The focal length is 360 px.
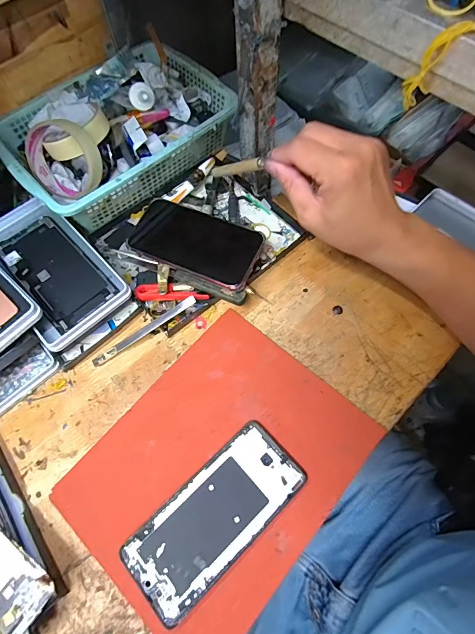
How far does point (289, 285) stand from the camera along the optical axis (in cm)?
41.3

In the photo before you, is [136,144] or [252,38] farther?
[136,144]

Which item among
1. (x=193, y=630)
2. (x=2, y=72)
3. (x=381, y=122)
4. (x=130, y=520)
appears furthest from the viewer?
(x=381, y=122)

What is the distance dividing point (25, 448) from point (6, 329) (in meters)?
0.119

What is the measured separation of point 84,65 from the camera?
45.7 cm

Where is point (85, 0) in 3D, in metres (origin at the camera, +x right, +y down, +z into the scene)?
(-0.173, -0.362, 0.412)

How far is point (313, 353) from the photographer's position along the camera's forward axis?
0.380 metres

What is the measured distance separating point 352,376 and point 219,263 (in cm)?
18.1

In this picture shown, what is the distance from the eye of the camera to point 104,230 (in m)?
0.454

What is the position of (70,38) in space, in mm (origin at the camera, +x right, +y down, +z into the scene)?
(-195, -325, 421)

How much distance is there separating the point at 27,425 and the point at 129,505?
0.137m

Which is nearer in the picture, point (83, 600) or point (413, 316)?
point (83, 600)

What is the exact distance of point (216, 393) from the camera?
0.364 meters

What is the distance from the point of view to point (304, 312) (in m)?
0.400

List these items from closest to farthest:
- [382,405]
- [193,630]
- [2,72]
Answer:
[193,630] → [382,405] → [2,72]

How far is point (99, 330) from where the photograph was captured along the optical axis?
40.0cm

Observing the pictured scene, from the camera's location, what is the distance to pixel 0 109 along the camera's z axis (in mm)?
427

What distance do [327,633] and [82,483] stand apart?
0.295 m

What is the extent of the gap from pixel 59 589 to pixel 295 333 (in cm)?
30.8

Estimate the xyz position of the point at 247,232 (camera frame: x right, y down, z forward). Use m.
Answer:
(0.011, -0.093, 0.397)

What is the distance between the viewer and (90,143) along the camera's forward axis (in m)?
0.398

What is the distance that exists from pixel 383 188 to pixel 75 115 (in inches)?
14.97

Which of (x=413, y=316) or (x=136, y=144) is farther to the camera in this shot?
(x=136, y=144)
